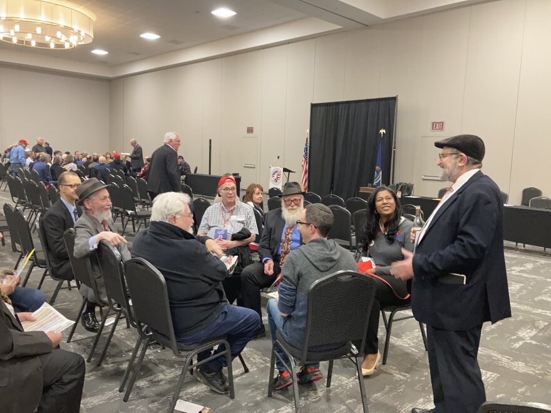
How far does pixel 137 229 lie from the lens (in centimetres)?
772

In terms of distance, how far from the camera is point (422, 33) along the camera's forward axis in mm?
9680

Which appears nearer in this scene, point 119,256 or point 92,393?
point 92,393

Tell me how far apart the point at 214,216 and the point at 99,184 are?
3.36 feet

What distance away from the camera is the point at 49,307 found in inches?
92.7

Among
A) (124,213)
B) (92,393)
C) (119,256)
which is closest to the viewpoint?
(92,393)

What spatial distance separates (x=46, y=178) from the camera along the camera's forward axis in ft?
30.9

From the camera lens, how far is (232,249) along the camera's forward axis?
11.9ft

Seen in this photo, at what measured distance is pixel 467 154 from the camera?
2.07m

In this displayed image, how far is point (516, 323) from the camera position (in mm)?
3834

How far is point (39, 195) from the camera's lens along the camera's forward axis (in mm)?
6914

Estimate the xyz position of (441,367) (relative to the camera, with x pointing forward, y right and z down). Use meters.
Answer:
(2.13, 0.81, 0.78)

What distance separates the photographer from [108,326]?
11.2 ft

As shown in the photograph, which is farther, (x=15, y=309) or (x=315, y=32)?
(x=315, y=32)

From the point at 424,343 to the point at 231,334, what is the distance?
64.0 inches

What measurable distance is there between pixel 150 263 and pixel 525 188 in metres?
8.18

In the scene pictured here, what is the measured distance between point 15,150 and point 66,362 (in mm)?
13350

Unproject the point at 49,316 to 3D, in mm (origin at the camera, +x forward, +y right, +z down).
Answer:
(2281, -1178, 572)

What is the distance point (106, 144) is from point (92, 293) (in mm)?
19471

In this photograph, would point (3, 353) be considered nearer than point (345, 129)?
Yes

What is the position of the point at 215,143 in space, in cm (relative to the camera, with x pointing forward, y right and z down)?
(1528, -208, -219)

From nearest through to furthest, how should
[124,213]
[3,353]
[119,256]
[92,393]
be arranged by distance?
[3,353] → [92,393] → [119,256] → [124,213]
